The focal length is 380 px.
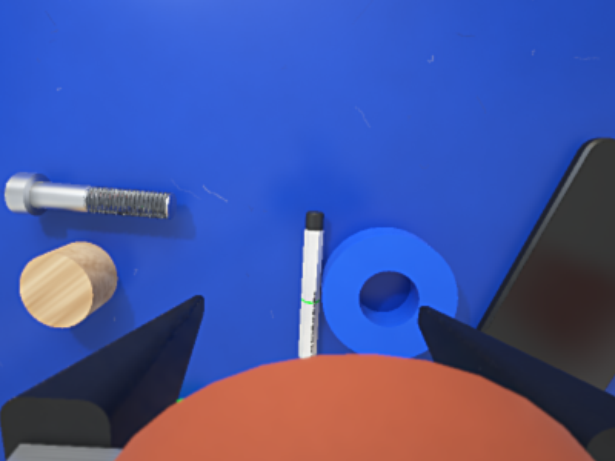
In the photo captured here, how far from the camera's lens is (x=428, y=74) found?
20.5 centimetres

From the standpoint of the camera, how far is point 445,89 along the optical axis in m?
0.206

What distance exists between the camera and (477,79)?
20.5cm

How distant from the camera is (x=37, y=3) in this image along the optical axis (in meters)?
0.198

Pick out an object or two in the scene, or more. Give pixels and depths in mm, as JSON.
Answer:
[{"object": "pencil", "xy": [311, 283], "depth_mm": 222}, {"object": "phone", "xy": [603, 258], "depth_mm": 217}, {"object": "bolt", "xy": [85, 198], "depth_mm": 202}, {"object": "cylinder", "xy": [68, 283], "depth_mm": 206}]

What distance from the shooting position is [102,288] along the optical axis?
0.216 m

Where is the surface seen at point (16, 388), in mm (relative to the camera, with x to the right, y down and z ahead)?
(-198, 106, 252)

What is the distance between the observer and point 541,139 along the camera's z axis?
8.33 inches

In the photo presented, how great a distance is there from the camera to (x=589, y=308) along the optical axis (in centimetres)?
22.3

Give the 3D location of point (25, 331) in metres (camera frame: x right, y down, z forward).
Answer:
(-0.186, 0.066, 0.243)

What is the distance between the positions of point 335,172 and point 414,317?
3.52 inches

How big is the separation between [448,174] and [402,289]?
71mm

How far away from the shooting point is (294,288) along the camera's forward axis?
0.233 metres

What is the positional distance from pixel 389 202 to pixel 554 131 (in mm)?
92
